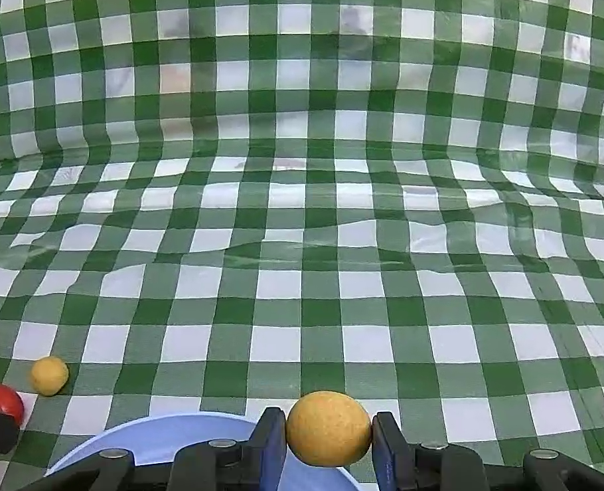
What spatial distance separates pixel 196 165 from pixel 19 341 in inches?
10.06

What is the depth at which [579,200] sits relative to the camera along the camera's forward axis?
1.470 feet

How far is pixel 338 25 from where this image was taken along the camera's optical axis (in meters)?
0.468

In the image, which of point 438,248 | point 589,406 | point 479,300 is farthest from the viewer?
point 438,248

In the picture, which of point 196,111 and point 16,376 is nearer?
point 16,376

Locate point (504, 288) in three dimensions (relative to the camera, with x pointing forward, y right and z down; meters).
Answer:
(0.369, 0.160, 0.032)

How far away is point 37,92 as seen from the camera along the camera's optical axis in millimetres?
485

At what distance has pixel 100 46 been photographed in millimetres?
468

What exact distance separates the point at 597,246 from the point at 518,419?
23.5cm

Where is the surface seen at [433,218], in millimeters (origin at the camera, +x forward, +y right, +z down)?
(432, 117, -25)

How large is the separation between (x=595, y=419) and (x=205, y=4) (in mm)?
496

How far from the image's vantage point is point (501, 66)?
1.552ft

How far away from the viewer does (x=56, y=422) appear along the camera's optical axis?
28.0 centimetres

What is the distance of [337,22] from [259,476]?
46.7 cm

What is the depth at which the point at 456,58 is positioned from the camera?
0.474m

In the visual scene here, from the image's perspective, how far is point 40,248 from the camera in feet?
1.329

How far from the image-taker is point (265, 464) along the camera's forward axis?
9.6 centimetres

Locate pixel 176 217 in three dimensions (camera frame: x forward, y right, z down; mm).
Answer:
(443, -114, -27)

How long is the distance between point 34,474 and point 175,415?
10.4 cm

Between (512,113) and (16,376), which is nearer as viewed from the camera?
(16,376)

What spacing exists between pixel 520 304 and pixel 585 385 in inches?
3.31

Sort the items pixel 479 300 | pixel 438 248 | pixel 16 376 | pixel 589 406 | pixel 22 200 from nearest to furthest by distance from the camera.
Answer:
pixel 589 406 < pixel 16 376 < pixel 479 300 < pixel 438 248 < pixel 22 200

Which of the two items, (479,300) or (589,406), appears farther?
(479,300)
